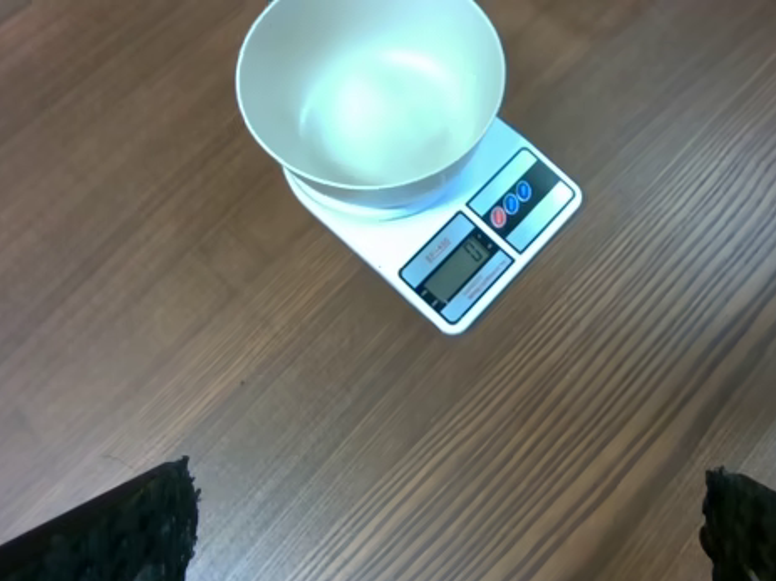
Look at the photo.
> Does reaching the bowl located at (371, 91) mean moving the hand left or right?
left
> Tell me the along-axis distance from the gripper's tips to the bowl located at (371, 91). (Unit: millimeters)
359
